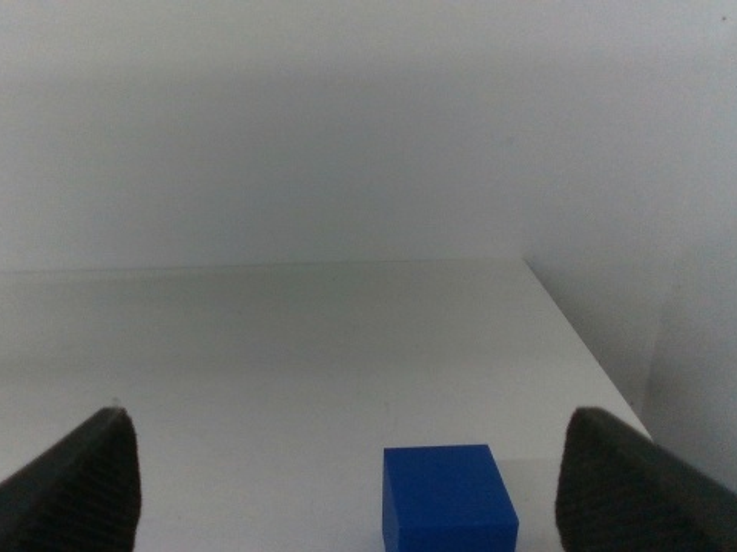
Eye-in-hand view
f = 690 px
Calculate the tool-frame translation, excluding approach, that aligns the gripper with the matte blue cube.
Answer:
The gripper is lined up with the matte blue cube once it moves 0.053 meters to the right and 0.127 meters down.
How far ahead of the fingertips, in the direction they point, is the matte blue cube?
Answer:
Projected onto the approach axis, the distance from the fingertips to the matte blue cube comes to 0.148 meters.
